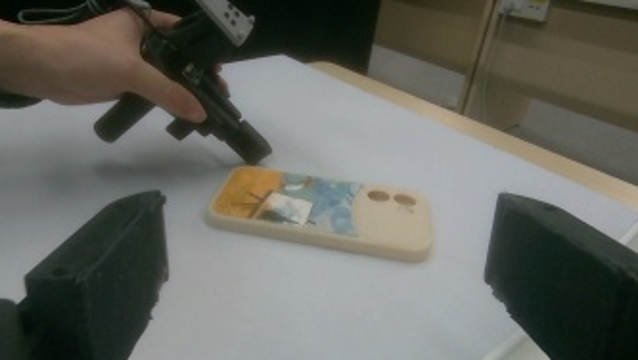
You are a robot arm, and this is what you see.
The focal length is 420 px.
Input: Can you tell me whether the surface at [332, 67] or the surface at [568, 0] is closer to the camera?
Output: the surface at [332, 67]
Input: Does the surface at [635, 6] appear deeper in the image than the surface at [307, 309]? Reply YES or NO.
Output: YES
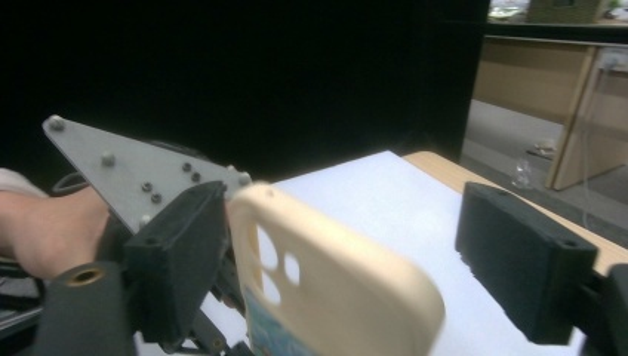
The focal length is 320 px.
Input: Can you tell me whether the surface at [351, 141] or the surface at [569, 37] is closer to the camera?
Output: the surface at [569, 37]
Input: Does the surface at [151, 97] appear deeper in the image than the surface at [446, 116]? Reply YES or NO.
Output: NO
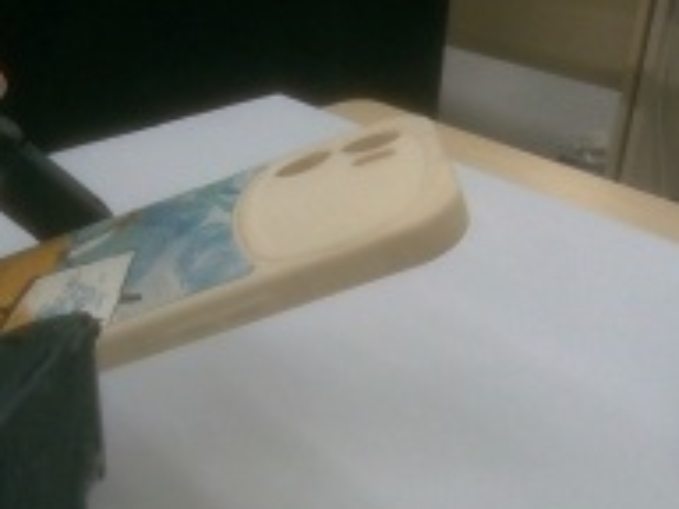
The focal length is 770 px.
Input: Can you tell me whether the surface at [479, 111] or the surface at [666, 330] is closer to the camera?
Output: the surface at [666, 330]
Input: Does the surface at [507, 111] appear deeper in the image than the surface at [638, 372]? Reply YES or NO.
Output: YES
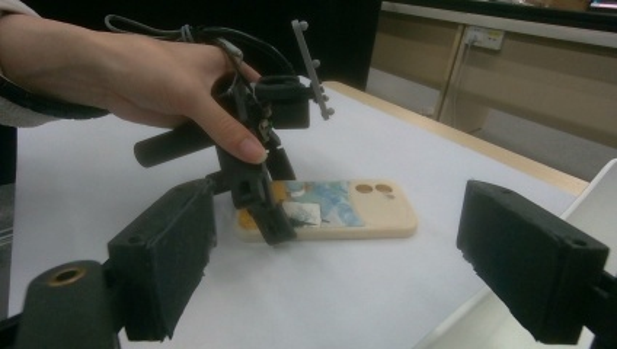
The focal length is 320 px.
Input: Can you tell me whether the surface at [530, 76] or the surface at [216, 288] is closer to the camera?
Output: the surface at [216, 288]
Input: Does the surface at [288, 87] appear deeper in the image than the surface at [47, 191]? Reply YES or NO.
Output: NO
